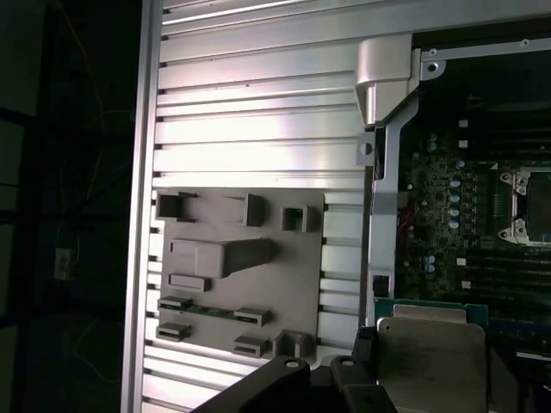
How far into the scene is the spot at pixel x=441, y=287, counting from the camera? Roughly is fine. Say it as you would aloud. Thirty centimetres
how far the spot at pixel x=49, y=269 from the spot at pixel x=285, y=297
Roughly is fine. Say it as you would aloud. One hundred sixty-one centimetres
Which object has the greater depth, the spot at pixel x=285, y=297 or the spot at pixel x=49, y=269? The spot at pixel x=49, y=269
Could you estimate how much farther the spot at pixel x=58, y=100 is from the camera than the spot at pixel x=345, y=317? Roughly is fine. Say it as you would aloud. One hundred twenty-two centimetres
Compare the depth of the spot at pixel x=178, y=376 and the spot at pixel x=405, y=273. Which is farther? The spot at pixel x=178, y=376
